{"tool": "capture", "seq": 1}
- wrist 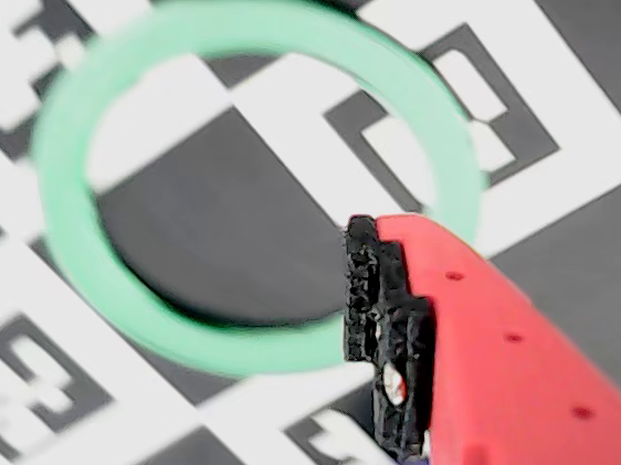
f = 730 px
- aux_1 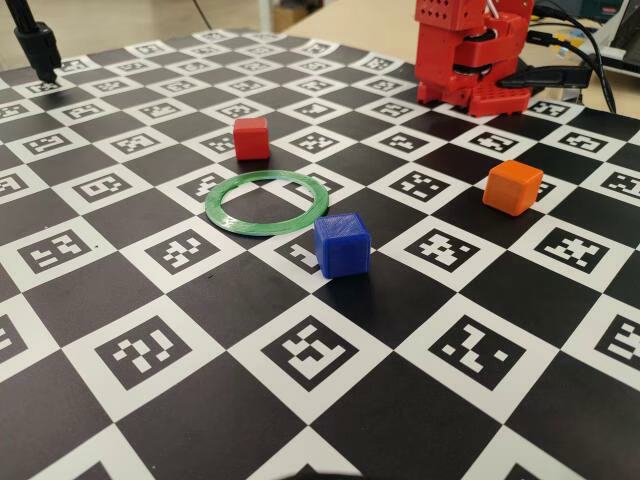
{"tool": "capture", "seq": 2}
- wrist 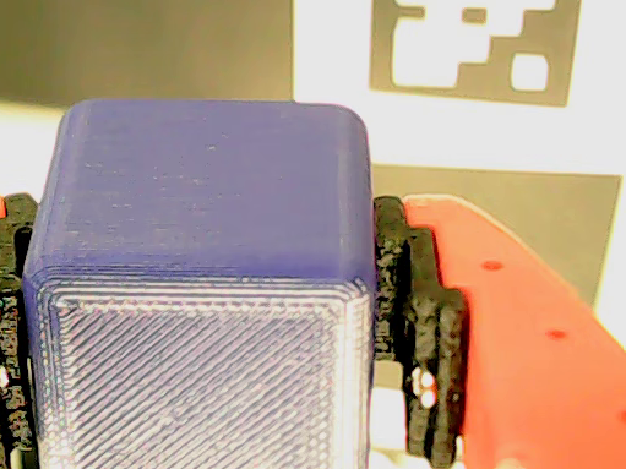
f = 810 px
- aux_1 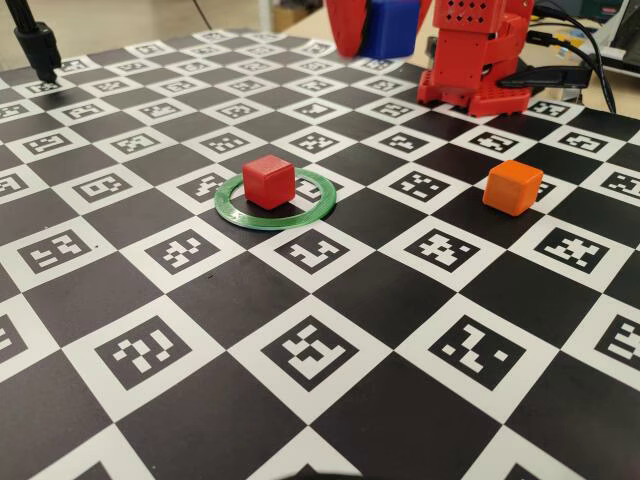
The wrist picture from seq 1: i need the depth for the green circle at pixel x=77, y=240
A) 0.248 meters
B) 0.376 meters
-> A
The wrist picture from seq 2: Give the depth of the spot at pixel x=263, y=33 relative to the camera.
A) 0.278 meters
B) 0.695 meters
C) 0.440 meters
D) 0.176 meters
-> A
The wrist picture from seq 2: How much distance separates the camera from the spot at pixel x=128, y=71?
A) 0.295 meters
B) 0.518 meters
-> A
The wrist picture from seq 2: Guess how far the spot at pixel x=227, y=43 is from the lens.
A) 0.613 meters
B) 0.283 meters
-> B
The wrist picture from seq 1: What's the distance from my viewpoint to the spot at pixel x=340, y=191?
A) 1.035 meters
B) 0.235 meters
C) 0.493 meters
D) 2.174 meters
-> B
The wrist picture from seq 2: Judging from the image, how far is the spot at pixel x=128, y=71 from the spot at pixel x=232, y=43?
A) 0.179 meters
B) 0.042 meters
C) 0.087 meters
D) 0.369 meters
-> B
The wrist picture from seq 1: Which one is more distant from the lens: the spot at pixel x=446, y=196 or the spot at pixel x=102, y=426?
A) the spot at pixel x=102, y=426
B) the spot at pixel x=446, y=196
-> A
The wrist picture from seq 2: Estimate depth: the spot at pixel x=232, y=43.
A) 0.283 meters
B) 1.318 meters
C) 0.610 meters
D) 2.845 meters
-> A
